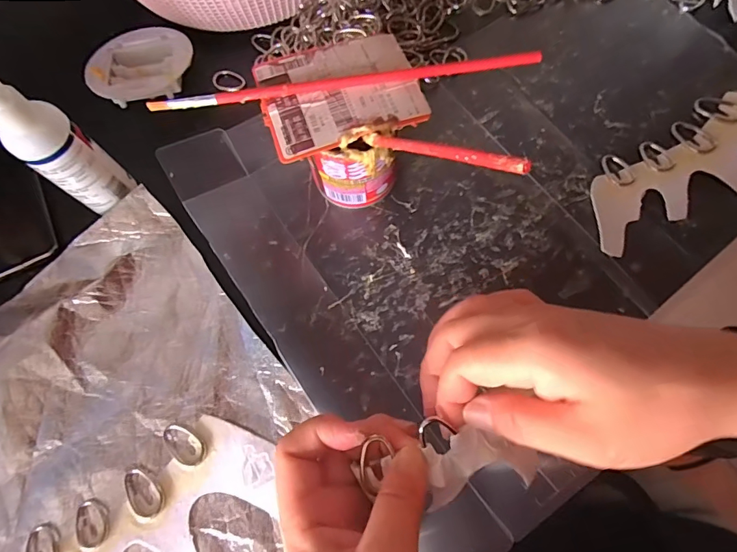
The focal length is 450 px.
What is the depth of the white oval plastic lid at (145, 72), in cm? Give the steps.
Edge pixels: (84, 78), (193, 54)
Physical span across the view ≈ 9.5 cm
Apparent span = √((193 - 84)² + (78 - 54)²) = 112 px
Distance from the camera = focal length × physical span / apparent span = 450 × 9.5 / 112 = 38.2 cm
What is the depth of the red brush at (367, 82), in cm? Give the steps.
Edge pixels: (147, 110), (542, 57)
Physical span across the view ≈ 25.8 cm
Apparent span = √((542 - 147)² + (110 - 57)²) = 399 px
Distance from the camera = focal length × physical span / apparent span = 450 × 25.8 / 399 = 29.1 cm
